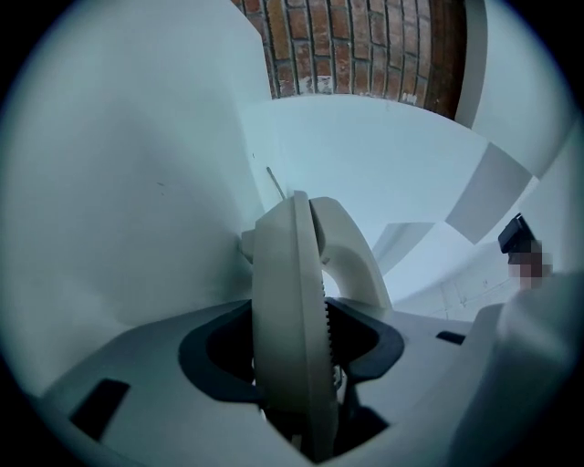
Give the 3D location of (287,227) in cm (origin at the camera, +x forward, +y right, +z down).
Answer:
(9.7, -0.2, -0.3)

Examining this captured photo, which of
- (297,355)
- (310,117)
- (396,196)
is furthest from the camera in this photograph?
(396,196)

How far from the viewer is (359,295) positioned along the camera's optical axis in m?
0.09

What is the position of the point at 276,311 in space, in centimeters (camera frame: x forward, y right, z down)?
(7.1, -0.8, 4.5)

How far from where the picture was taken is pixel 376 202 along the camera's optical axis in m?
0.42

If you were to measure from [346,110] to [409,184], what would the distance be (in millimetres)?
310

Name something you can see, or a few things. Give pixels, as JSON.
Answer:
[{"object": "handset", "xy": [351, 259]}]

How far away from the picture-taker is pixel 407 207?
1.390 feet

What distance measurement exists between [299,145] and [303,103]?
0.330ft

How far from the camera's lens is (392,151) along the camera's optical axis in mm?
292

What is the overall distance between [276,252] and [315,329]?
0.05 m

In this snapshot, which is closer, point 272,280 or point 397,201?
point 272,280

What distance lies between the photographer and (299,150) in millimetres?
326

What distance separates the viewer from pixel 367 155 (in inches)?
12.36

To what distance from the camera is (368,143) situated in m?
0.29

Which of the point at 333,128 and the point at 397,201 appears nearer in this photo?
the point at 333,128

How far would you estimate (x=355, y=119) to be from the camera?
250 mm

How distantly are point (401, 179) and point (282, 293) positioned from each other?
0.49m
